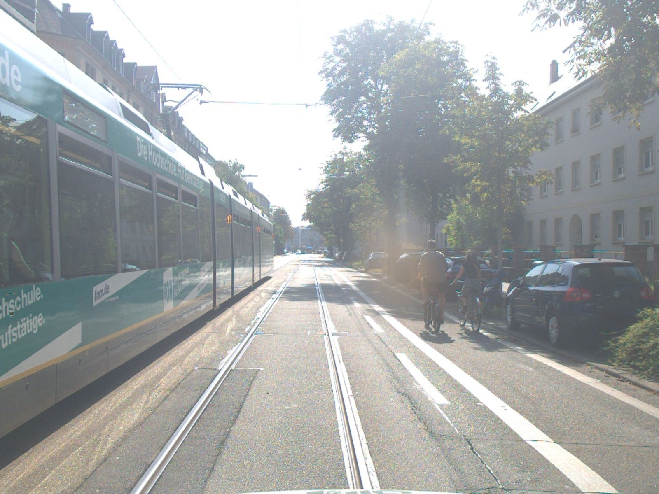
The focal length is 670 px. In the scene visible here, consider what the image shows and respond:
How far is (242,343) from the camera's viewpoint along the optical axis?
1151 centimetres

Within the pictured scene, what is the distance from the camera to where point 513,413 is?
21.5 feet

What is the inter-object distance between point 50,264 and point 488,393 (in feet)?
15.8

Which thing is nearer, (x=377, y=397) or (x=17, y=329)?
(x=17, y=329)

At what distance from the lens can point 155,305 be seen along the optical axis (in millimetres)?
8774

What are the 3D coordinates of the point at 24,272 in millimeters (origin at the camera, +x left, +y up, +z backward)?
(2289, -185, -4966)

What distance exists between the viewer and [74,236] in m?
5.85

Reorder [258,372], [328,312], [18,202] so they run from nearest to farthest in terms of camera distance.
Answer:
[258,372]
[18,202]
[328,312]

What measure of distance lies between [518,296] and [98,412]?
9842mm

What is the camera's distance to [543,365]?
9856 millimetres

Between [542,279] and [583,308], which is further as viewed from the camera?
[542,279]

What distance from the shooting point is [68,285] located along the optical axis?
562cm

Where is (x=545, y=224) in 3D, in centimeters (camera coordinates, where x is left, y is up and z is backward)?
(-1420, 142, -4389)

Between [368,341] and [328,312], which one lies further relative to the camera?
[328,312]

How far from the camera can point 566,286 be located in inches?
460

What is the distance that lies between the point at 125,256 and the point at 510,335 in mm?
8803

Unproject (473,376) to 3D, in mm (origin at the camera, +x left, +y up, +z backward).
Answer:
(-1863, -1601, -8630)

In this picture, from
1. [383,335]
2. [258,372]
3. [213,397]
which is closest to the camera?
[213,397]

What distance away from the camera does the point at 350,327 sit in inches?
548

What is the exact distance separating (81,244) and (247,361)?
3875 millimetres

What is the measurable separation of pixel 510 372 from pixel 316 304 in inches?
430

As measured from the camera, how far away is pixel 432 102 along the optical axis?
2906 centimetres

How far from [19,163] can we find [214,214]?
546cm
